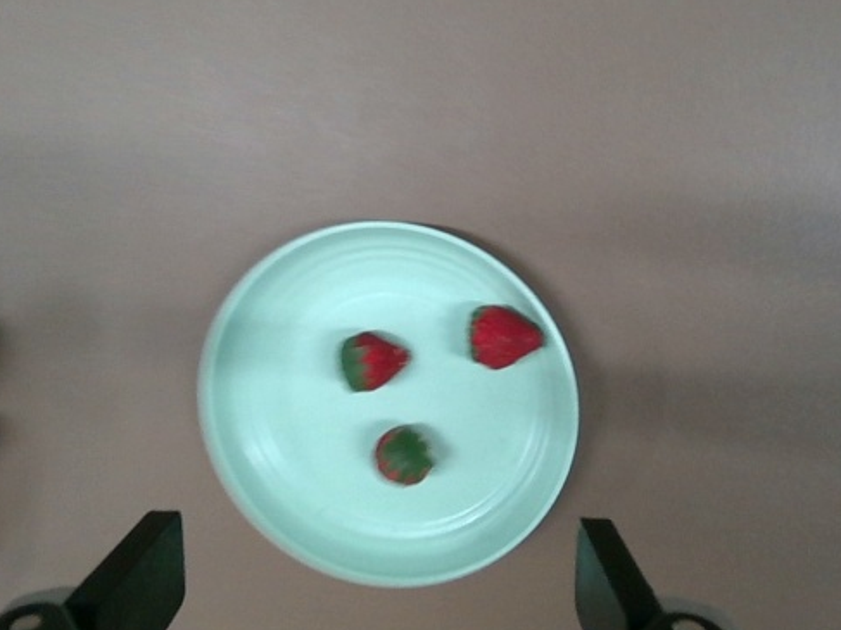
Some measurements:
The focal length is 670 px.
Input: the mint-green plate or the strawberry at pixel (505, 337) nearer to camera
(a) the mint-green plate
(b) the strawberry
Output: (b)
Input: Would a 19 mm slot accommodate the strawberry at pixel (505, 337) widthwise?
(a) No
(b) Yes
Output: (a)
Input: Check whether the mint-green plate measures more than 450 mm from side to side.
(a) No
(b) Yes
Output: (a)
